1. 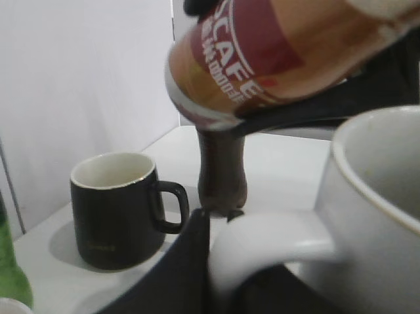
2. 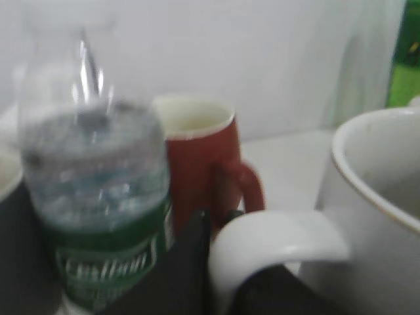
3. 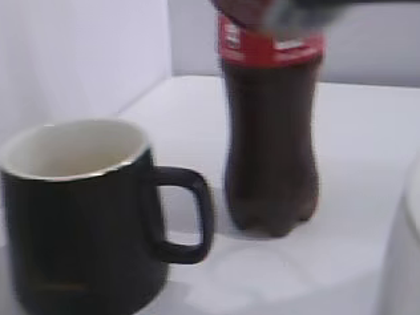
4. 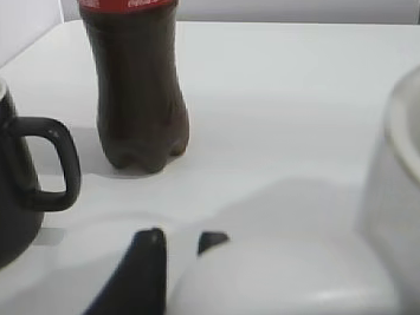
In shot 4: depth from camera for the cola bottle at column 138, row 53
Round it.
Approx. 34 centimetres.
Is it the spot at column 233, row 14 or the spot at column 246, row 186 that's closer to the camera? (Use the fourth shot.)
The spot at column 246, row 186.
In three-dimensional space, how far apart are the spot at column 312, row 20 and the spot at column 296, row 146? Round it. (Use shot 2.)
Approx. 13 centimetres.
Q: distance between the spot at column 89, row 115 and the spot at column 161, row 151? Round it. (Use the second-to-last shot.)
Approx. 8 centimetres.
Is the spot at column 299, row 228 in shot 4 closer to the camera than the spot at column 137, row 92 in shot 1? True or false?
True.
